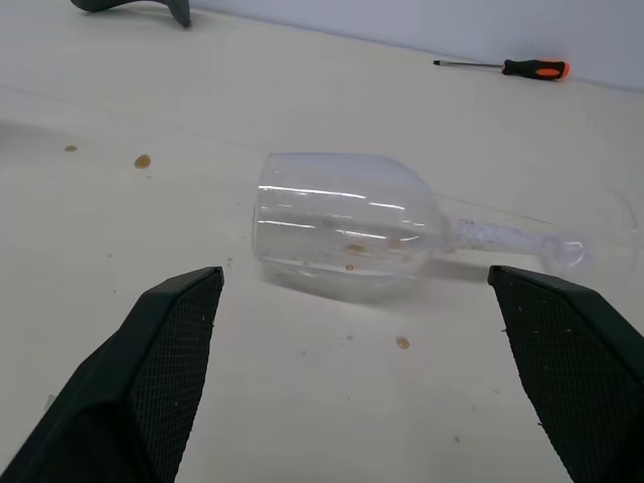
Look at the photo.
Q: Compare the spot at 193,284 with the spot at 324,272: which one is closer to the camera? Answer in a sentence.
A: The closer one is the spot at 193,284.
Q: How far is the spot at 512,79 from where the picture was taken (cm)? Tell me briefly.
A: 54.1 cm, roughly.
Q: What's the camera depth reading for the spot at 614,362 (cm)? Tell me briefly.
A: 6.2 cm.
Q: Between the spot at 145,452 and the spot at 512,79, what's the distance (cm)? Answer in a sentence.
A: I get 61.8 cm.
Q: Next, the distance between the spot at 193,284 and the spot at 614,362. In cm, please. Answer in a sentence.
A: It comes to 7.6 cm.
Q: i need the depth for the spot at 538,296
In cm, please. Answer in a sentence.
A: It's 8.2 cm away.
